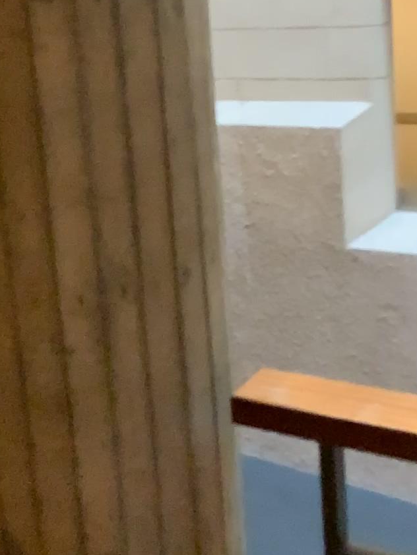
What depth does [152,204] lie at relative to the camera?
1.51 meters

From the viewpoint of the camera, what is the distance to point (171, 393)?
1.60m

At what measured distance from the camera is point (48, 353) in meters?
1.51

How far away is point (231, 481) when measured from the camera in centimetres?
179

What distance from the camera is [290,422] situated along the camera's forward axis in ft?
5.14

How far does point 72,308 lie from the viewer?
1.49 m

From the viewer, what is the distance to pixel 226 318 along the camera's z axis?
173 centimetres

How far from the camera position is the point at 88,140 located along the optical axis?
1.43m

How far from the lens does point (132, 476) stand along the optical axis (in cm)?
161
